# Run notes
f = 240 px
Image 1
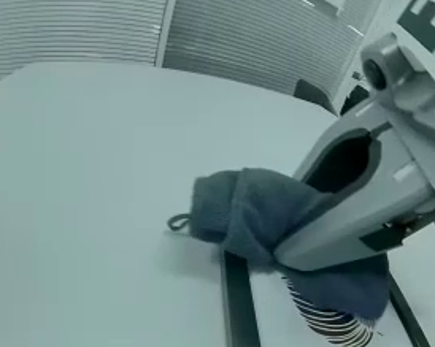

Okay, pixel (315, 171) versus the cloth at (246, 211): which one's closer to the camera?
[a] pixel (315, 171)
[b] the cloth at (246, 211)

[b]

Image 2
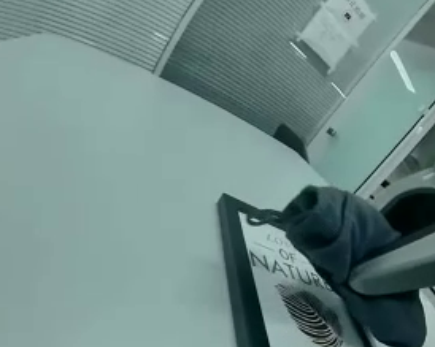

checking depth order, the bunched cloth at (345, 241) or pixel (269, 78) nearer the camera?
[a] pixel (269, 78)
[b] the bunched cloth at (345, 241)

[b]

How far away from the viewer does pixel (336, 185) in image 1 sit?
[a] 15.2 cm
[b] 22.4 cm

[a]

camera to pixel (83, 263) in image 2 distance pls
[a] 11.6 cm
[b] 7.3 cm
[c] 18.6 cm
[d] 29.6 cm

[a]

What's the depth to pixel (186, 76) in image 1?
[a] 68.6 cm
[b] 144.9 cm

[a]

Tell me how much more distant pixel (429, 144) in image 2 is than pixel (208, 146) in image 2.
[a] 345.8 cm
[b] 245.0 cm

[b]

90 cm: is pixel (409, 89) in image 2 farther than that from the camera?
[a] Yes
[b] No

[a]

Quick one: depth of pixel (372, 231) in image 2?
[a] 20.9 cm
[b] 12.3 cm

[b]

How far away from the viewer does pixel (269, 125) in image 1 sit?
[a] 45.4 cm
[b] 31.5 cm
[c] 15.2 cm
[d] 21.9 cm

[a]

